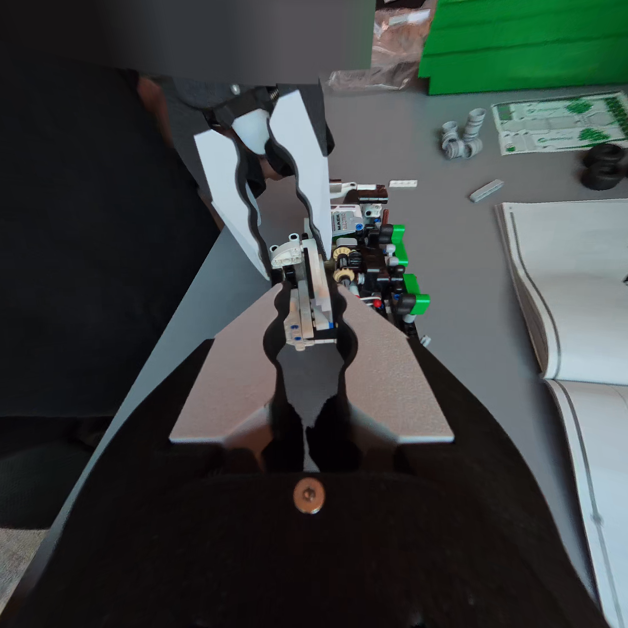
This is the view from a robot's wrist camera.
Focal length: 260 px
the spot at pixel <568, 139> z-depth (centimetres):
31
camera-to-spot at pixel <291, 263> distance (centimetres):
19
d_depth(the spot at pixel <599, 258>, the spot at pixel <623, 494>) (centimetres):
8
